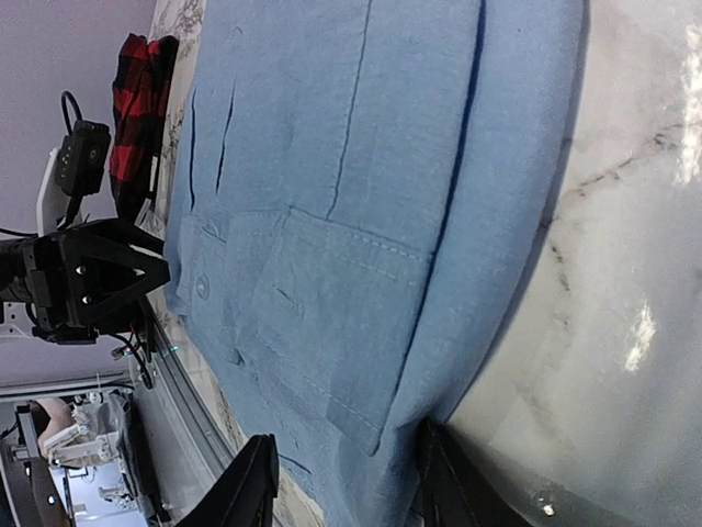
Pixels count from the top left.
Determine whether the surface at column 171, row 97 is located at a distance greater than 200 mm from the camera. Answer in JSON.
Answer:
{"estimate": true}
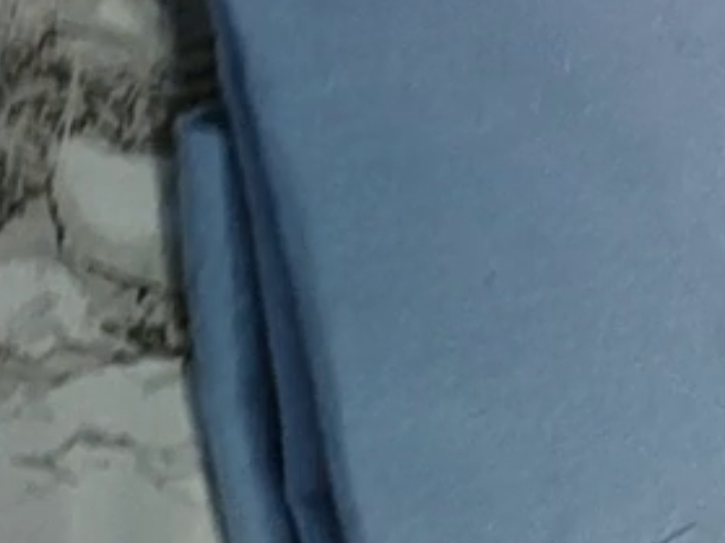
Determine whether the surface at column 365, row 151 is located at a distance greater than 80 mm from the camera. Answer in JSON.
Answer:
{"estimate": true}
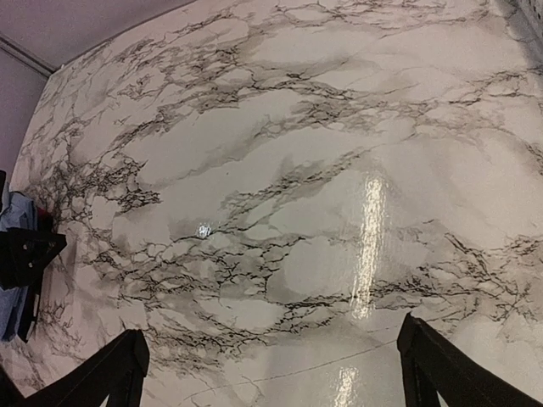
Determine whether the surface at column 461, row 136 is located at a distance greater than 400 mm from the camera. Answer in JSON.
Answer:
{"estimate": false}
